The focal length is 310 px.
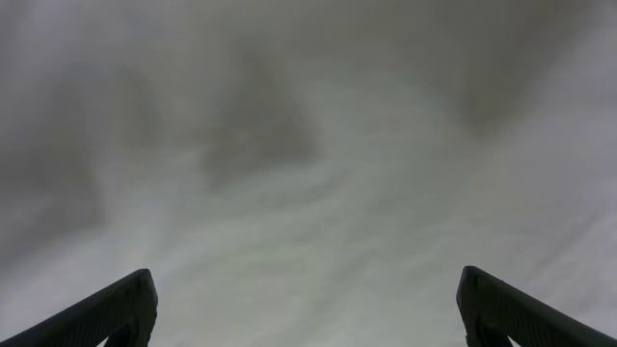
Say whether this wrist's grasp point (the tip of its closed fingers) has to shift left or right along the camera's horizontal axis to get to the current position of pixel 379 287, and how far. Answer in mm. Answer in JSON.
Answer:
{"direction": "right", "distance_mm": 35}

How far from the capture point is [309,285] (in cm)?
14.3

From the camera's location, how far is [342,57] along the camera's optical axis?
0.12 meters

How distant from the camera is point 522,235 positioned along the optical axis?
0.17 m

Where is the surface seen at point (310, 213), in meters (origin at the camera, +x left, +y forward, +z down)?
(0.000, 0.136, 0.017)

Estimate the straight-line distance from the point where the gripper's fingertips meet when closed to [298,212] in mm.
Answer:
43

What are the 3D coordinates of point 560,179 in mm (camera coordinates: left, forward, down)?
(-132, 163, 3)

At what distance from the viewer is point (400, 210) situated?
14.5cm

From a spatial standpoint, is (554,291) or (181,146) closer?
(181,146)

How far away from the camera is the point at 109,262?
12.1cm

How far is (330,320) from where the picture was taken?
15.0 centimetres

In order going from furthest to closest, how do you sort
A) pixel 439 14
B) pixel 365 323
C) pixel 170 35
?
1. pixel 365 323
2. pixel 439 14
3. pixel 170 35

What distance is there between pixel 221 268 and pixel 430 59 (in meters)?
0.13

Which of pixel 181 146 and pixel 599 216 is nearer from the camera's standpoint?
pixel 181 146

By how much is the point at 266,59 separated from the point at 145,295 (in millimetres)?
89

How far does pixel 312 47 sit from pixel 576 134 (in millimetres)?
144

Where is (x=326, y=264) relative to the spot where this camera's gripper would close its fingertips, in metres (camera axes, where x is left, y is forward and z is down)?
(-0.008, 0.047, 0.007)

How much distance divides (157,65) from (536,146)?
0.17m

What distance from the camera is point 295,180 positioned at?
13.1 centimetres

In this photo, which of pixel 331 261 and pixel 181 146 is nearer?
pixel 181 146

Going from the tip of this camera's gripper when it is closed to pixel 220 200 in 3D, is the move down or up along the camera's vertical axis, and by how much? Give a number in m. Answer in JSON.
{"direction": "up", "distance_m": 0.023}

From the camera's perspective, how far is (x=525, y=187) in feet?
0.52

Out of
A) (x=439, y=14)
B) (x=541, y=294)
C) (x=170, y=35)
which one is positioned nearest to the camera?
(x=170, y=35)

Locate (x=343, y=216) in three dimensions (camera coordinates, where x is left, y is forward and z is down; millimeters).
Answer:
(-15, 139, 19)

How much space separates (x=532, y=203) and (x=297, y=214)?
12.5cm

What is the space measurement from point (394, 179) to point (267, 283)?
0.240ft

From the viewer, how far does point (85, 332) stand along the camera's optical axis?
66mm
